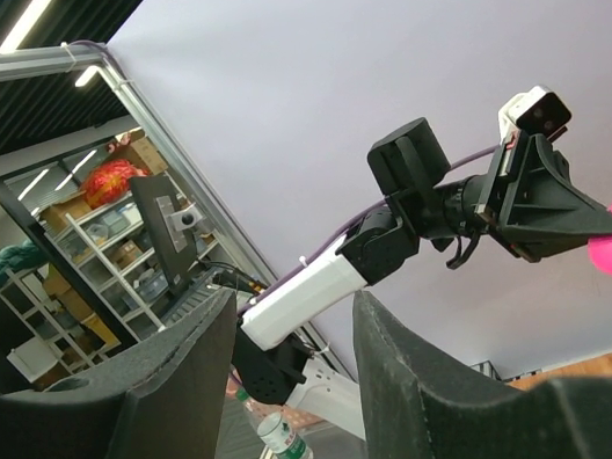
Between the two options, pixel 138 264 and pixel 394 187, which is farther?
pixel 138 264

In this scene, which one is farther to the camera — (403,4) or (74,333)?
(74,333)

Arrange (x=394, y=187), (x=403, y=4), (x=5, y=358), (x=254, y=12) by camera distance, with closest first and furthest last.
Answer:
(x=394, y=187), (x=403, y=4), (x=254, y=12), (x=5, y=358)

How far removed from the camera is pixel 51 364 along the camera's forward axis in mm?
3968

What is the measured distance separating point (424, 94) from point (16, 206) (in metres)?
4.269

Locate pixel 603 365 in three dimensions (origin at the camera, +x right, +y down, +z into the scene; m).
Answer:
(0.484, 0.221, 0.713)

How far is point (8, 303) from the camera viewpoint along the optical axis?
3979mm

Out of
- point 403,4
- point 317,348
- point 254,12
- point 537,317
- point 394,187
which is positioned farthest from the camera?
point 317,348

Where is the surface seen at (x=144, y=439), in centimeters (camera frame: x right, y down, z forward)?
(-2.5, 3.3, 6.9)

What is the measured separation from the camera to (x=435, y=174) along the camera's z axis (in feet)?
1.470

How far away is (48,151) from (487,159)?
4418mm

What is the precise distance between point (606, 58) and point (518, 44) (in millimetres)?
119

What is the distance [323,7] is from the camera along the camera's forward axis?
70.5 cm

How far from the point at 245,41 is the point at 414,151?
456 mm

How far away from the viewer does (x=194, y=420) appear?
97 millimetres

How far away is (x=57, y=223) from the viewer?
157.15 inches

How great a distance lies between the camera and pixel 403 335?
3.99 inches

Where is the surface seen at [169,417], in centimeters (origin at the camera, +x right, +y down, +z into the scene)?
(-2.5, 3.4, 8.1)

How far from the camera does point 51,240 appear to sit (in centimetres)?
400.5

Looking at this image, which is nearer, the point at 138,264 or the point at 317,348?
the point at 317,348

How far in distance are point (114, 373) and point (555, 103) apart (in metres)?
0.449

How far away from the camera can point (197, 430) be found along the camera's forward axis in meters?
0.100

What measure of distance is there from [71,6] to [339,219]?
2.870 metres
